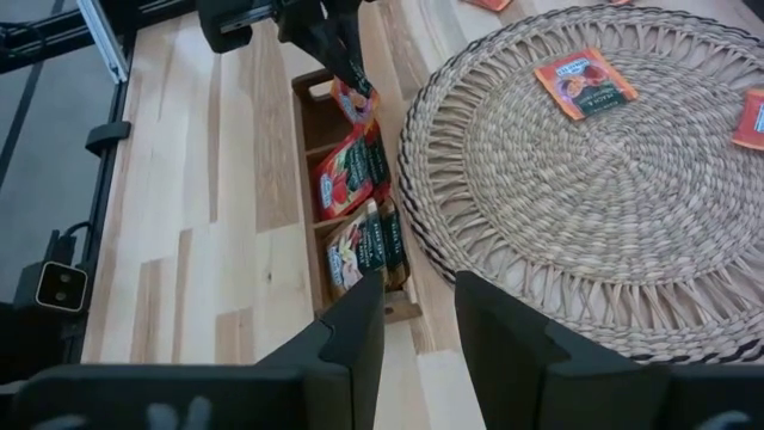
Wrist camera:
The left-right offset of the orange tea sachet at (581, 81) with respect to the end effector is 18.4 centimeters to the right.
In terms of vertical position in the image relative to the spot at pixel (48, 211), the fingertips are further down.
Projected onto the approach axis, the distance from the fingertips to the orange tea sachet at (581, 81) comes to 30.9 centimeters.
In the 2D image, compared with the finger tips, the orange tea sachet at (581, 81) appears higher.
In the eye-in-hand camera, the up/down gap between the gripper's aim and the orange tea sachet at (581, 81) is 4.8 centimeters up.
